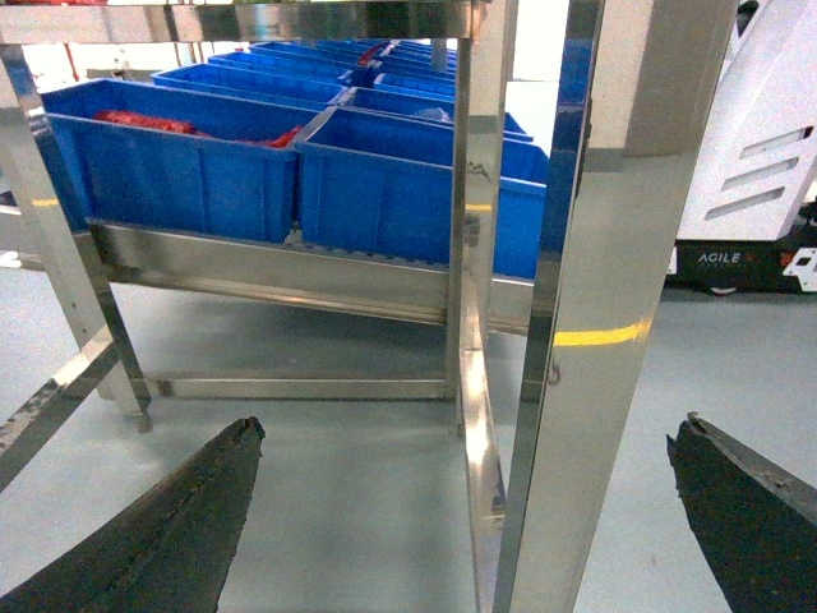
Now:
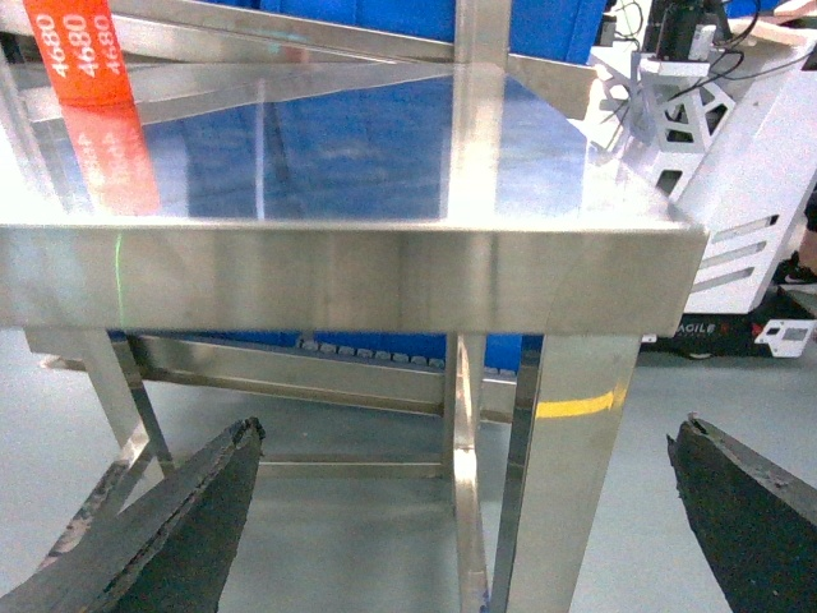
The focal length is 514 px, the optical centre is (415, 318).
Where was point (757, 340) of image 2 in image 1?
[786, 271]
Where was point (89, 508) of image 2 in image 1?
[39, 403]
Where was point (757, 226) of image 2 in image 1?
[790, 139]
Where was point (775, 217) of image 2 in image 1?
[809, 129]
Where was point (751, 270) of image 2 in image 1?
[781, 190]
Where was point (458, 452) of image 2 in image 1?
[465, 357]
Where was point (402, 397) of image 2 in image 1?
[402, 303]
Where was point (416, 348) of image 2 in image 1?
[418, 252]
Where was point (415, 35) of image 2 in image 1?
out of view
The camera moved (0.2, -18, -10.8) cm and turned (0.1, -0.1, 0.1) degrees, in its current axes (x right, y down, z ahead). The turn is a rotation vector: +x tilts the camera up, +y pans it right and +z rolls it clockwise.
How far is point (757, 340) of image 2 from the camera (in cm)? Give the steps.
Same point in image 1: (786, 271)
Lens distortion: small
Without the rotation = (786, 271) rotated by (-0.1, 0.1, -0.1) degrees = (787, 271)
Disparity in y = 271 - 340 = -69 px
Pixels from centre = 271 - 318 = -47 px
Depth = (focal length * move down - pixels from centre * move ahead) / disparity = (514 * (-18) - (-47) * (-10.8)) / (-69) = (-9252 - 507.6) / (-69) = -9759.6 / (-69) = 141.4 cm
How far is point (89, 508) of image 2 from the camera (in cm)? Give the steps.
Same point in image 1: (39, 403)
Lens distortion: small
Without the rotation = (39, 403) rotated by (-0.1, 0.1, -0.1) degrees = (40, 404)
Disparity in y = 404 - 508 = -104 px
Pixels from centre = 404 - 318 = 86 px
Depth = (focal length * move down - pixels from centre * move ahead) / disparity = (514 * (-18) - 86 * (-10.8)) / (-104) = (-9252 - (-928.8)) / (-104) = -8323.2 / (-104) = 80.0 cm
